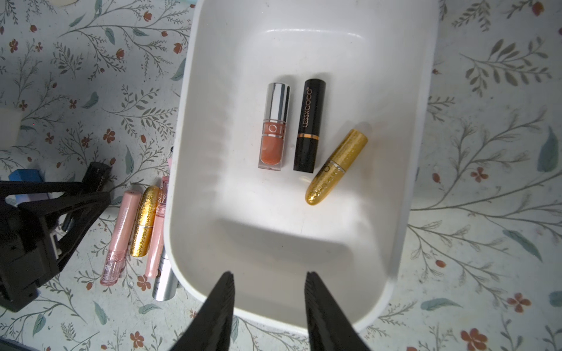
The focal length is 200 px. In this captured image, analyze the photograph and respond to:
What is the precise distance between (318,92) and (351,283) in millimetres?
153

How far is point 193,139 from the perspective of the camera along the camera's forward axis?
166 mm

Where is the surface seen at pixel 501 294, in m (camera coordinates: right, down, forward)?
(0.199, 0.100, 0.171)

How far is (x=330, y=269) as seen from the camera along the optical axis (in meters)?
0.18

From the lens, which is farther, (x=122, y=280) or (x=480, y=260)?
(x=122, y=280)

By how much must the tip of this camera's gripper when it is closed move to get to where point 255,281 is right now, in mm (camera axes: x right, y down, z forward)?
(-15, 39, 78)

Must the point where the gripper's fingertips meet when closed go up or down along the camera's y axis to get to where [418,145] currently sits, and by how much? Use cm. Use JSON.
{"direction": "up", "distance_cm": 6.6}

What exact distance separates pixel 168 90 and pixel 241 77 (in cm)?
9.1

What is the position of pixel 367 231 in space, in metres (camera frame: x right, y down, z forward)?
(0.084, 0.050, 0.175)

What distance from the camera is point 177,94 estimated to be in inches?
8.95

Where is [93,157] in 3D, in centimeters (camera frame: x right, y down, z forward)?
(-22.3, -1.6, 24.7)

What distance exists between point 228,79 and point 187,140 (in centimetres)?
7.4

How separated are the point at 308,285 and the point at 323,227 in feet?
0.37

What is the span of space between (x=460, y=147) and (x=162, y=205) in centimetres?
29.9

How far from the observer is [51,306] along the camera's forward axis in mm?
255

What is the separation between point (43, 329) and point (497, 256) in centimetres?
51.8

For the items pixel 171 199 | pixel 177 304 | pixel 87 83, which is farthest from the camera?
pixel 87 83

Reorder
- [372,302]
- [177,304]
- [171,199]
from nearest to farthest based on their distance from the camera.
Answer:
[372,302] → [171,199] → [177,304]

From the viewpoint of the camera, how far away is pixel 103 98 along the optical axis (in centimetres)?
24.4

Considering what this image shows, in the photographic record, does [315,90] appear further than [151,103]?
No

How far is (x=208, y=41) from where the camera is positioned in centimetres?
16.1

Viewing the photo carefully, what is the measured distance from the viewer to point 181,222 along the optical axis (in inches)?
6.59

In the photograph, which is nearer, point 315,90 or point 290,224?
point 315,90

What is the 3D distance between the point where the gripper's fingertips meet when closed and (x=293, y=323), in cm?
6.8

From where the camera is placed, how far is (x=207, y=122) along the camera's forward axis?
0.585 ft

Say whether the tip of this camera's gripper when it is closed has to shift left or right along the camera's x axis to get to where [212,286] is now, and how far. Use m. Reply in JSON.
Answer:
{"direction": "left", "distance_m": 0.049}

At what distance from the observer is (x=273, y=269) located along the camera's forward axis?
0.632 feet
